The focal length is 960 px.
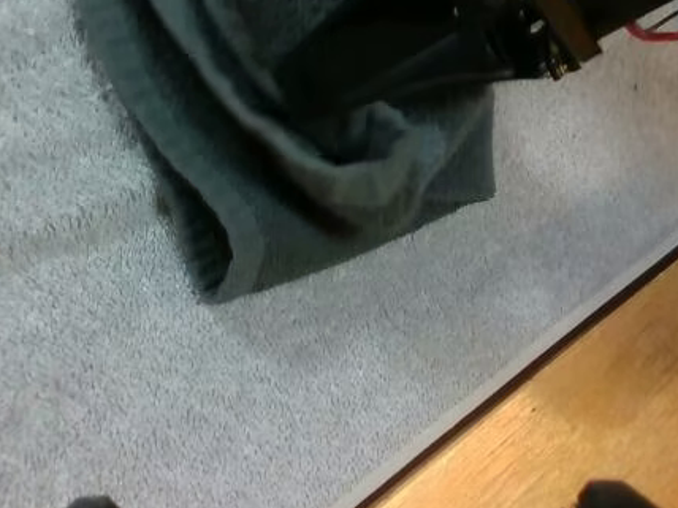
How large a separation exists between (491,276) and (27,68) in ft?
0.693

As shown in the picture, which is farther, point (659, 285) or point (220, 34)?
point (659, 285)

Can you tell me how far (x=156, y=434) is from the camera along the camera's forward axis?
32.5 centimetres

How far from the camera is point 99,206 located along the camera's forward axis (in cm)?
32.6

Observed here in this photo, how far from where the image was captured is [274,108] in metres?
0.339

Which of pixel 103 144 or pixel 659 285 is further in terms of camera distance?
pixel 659 285

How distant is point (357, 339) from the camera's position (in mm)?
378

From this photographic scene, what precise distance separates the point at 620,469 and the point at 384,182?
0.653ft

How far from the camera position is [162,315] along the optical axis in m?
0.333

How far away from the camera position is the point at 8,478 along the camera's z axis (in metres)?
0.296

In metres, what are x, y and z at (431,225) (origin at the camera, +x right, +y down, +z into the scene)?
(0.039, -0.012, 0.408)

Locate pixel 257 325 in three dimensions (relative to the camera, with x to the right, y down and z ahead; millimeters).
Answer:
(-30, 26, 353)

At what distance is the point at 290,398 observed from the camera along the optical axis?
35.6 centimetres

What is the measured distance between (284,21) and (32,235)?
0.393ft

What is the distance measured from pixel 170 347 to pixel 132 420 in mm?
28

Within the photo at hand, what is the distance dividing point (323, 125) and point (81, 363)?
115 millimetres

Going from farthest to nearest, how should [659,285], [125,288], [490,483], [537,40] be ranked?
[659,285]
[490,483]
[125,288]
[537,40]

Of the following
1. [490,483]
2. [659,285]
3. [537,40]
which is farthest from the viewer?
[659,285]

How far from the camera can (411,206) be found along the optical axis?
1.230ft

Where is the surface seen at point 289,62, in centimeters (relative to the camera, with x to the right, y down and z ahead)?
(-1.6, -6.3, 31.5)

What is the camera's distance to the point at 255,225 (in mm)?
336

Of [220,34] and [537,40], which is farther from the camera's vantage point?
[220,34]

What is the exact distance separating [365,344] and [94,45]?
15.1 centimetres
